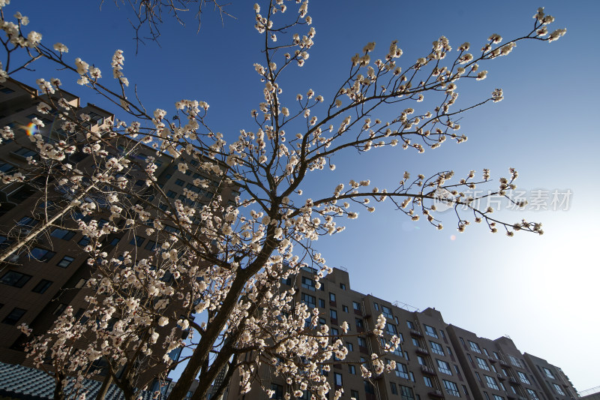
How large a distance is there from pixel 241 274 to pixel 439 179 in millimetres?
4919

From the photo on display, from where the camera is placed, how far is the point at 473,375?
35.8m

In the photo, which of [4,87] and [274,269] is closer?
[274,269]

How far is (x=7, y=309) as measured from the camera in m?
19.6

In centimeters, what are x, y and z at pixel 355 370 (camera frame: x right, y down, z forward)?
(609, 1882, 2756)

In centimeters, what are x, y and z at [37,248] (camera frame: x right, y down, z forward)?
(-2427, 443, 2302)

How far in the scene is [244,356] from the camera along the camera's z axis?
82.0 feet

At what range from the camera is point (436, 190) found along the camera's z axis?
18.0ft

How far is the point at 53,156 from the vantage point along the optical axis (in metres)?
4.68

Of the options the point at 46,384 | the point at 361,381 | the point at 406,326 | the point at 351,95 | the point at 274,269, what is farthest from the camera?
the point at 406,326

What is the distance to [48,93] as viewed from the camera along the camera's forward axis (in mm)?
4508

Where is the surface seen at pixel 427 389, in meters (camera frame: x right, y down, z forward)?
(15.48, 22.89, 30.19)

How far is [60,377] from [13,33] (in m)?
7.98

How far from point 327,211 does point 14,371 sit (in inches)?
922

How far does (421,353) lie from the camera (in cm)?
3309

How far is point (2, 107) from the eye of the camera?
29.5 m

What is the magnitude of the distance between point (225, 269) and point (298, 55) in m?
5.11

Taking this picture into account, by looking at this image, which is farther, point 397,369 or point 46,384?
point 397,369

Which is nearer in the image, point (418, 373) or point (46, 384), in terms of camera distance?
point (46, 384)

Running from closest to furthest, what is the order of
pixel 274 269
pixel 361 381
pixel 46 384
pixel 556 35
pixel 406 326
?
pixel 556 35 < pixel 274 269 < pixel 46 384 < pixel 361 381 < pixel 406 326

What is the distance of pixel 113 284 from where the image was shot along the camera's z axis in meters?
5.61

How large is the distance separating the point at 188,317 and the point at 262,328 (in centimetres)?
159

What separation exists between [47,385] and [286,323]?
18.3 metres
